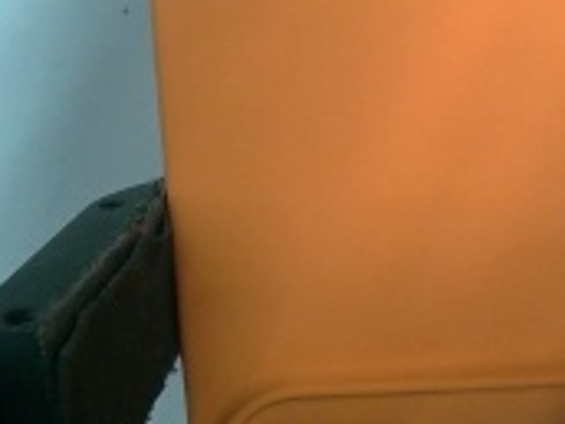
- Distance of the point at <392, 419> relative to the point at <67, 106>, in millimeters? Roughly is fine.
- 122 mm.
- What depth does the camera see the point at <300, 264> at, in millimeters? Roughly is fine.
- 87 mm.
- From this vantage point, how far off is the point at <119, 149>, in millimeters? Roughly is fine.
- 176 mm.
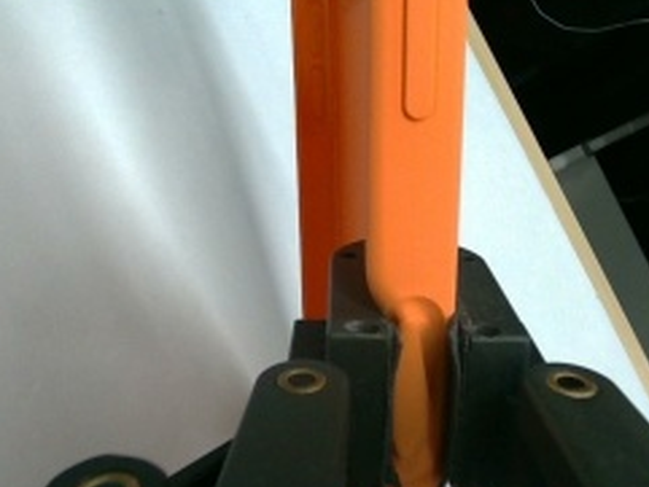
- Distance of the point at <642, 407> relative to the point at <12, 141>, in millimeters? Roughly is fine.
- 360 mm.
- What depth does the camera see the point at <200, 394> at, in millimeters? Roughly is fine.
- 152 mm.
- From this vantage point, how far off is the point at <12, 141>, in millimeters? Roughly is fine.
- 144 mm.
